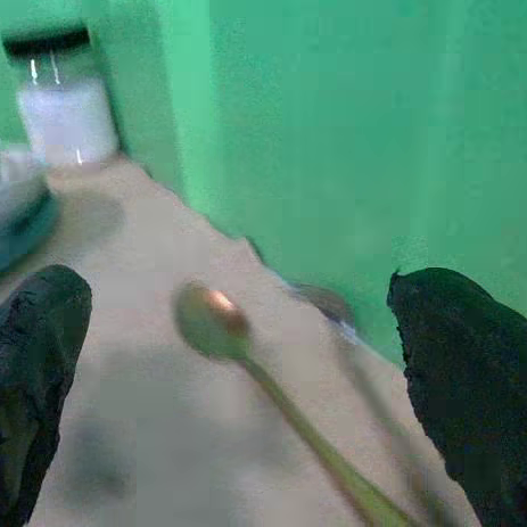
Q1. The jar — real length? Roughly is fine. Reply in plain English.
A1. Physically, the jar is about 14 centimetres in length.

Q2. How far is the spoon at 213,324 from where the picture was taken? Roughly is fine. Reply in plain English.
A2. The spoon at 213,324 lies at roughly 28 centimetres from the camera.

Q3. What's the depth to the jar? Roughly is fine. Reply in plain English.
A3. The camera's distance to the jar comes out to 50 centimetres.

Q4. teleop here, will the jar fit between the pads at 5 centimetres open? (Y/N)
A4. N

